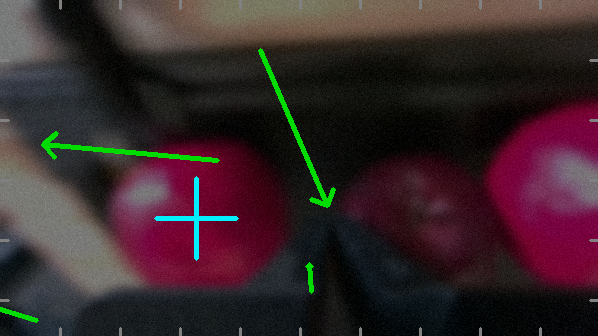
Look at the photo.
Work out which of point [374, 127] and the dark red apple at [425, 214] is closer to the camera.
the dark red apple at [425, 214]
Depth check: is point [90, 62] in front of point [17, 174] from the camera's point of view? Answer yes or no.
yes
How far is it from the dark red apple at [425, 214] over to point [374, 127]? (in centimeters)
4.8 centimetres
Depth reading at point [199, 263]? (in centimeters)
11.2 centimetres
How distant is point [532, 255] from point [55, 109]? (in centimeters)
19.0 centimetres
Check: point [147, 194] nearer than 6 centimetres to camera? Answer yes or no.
no
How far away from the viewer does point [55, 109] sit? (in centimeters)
12.9 centimetres
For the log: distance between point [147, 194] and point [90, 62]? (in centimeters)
4.9 centimetres
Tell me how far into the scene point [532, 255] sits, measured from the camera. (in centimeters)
9.5 centimetres
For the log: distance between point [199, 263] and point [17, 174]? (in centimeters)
18.0 centimetres
